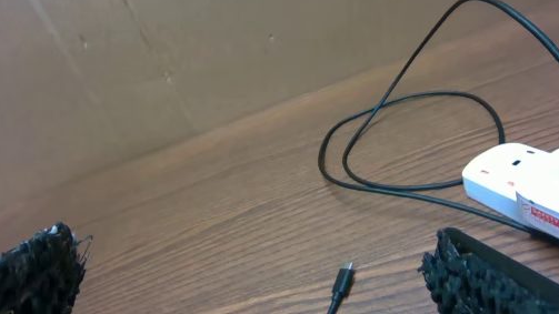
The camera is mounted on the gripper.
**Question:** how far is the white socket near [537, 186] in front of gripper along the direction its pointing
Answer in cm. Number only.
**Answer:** 12.2

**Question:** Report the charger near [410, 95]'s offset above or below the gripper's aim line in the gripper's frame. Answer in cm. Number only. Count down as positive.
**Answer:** 11.2

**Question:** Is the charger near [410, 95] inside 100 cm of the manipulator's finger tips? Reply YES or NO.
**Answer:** YES

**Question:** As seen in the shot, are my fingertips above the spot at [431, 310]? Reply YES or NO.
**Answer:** YES

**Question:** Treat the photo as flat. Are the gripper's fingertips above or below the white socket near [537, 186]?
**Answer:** below

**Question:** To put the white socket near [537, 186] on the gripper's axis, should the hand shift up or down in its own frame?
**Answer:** down

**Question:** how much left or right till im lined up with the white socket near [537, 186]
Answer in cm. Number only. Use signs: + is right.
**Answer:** 18.0

